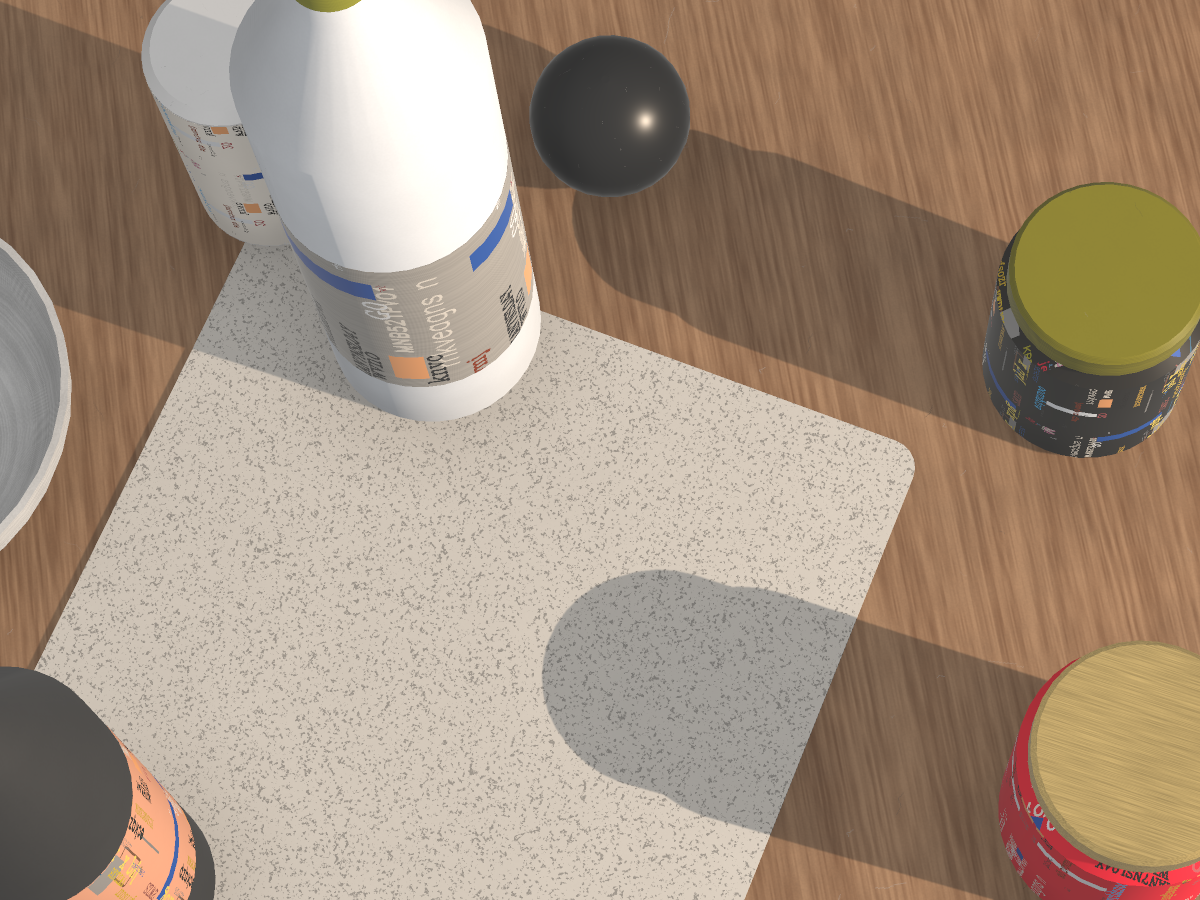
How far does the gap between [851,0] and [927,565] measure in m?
0.257

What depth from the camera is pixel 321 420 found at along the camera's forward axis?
1148mm

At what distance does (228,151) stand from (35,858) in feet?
1.035

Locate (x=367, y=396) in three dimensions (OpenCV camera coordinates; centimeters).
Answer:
(-9.5, -2.2, 114.3)

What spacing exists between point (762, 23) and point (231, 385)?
0.907ft

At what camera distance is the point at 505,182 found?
1010 mm

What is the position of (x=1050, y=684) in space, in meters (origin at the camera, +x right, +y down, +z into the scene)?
(0.162, 0.084, 1.003)

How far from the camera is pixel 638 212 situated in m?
1.174

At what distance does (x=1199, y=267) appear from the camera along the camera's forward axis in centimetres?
104.1

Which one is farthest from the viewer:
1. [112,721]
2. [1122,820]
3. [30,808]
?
[112,721]

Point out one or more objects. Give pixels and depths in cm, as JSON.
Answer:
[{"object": "jar", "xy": [1094, 320], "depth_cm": 103.6}]

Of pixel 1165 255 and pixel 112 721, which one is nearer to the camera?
pixel 1165 255

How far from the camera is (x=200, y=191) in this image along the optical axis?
1147 mm

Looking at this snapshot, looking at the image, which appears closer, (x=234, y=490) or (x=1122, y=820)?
(x=1122, y=820)

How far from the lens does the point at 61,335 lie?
109.6cm

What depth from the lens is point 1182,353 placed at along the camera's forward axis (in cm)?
104.9

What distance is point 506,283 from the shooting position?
3.492ft

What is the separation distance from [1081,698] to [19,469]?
442mm
